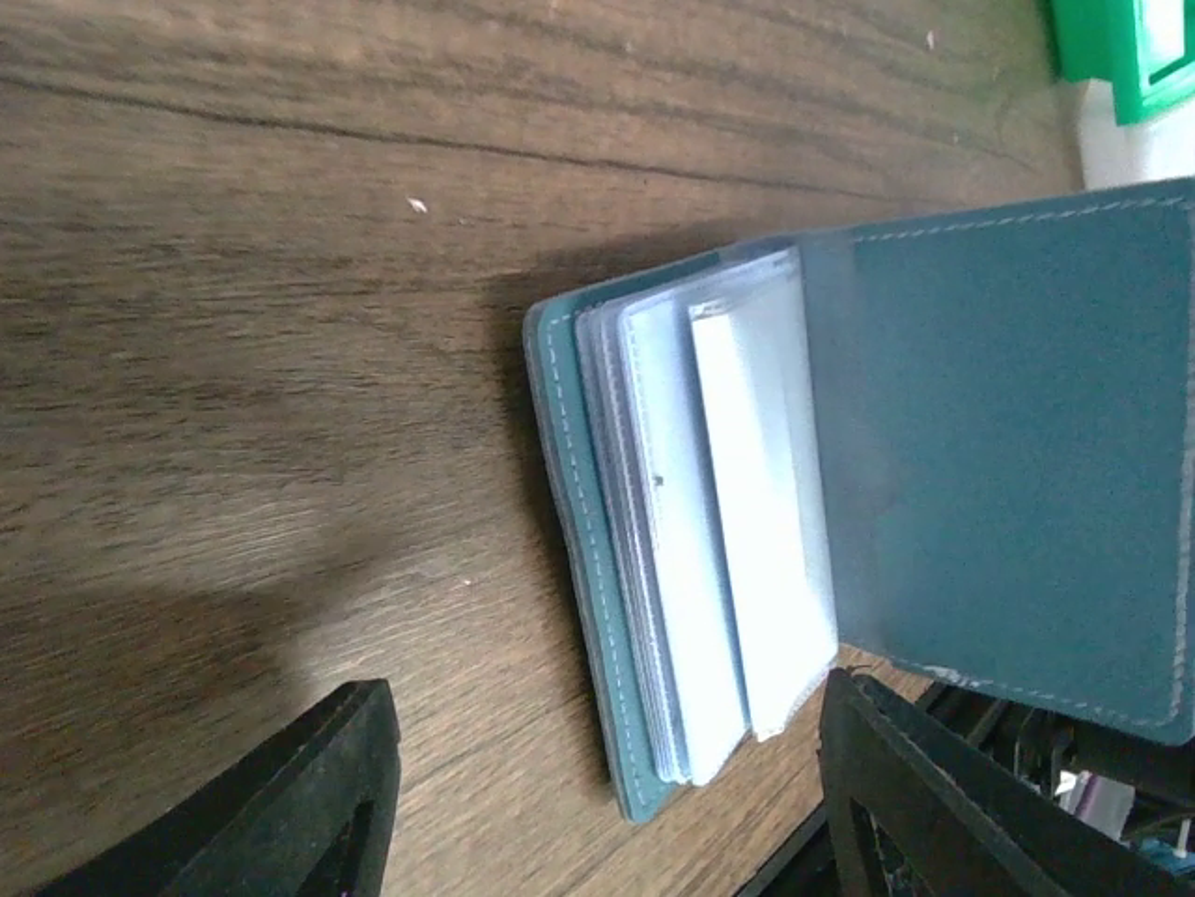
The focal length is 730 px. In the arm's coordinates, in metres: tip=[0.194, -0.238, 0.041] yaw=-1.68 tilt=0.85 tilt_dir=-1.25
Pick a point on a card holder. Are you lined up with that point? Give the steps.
Card holder: at (598, 617)
Going straight down, the gripper lands at: (456, 653)
Error right in the image ≈ 0.023 m
Error up in the image ≈ 0.003 m
Image right, in the arm's axes = (cos(yaw), sin(yaw)) = (cos(-1.68), sin(-1.68)) = (-0.109, -0.994)
Image up, in the arm's axes = (-sin(yaw), cos(yaw)) = (0.994, -0.109)
Move = error right * image right + error up * image up = 0.023 * (-0.109, -0.994) + 0.003 * (0.994, -0.109) = (0.000, -0.023) m
Goal = tip + move = (0.194, -0.238) + (0.000, -0.023) = (0.194, -0.261) m
Distance to move = sqrt(0.000^2 + (-0.023)^2) = 0.023 m
Lined up (within 0.02 m)? 0.023 >= 0.02, so no
